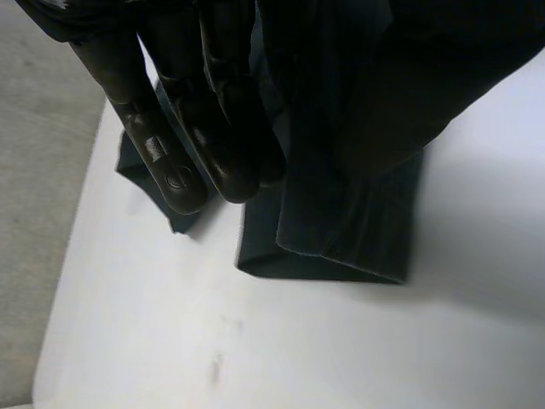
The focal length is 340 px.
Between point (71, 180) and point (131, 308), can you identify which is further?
point (71, 180)

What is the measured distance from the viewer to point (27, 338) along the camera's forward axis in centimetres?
67.5

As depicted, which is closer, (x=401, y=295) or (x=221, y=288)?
(x=401, y=295)

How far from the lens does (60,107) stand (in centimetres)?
70.3

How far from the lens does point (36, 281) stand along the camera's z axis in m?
0.682

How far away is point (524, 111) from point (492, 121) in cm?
1.4

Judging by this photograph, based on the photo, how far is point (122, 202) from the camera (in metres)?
0.547

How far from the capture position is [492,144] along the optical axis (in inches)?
7.16

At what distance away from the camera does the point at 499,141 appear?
180mm

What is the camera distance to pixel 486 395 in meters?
0.158

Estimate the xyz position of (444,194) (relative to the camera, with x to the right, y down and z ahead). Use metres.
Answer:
(0.099, -0.007, 0.194)

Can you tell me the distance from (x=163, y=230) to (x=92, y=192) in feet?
1.123

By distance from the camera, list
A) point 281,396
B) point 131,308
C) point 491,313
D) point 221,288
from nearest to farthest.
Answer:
point 491,313 → point 281,396 → point 221,288 → point 131,308

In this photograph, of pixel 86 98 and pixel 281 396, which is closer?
pixel 281 396

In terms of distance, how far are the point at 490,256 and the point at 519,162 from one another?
0.051 meters

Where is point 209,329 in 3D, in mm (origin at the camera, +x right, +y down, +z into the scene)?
(-60, 116, 317)

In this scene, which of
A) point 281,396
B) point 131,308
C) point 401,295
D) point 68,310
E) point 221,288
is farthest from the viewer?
point 68,310

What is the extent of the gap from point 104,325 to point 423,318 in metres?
0.466

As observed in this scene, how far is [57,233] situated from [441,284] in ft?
2.496

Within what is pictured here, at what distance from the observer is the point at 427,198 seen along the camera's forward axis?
20.0 centimetres

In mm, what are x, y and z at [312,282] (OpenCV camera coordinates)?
(29, 55, 247)

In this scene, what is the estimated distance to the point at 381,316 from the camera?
0.666 feet

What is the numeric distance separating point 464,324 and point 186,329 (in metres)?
0.263
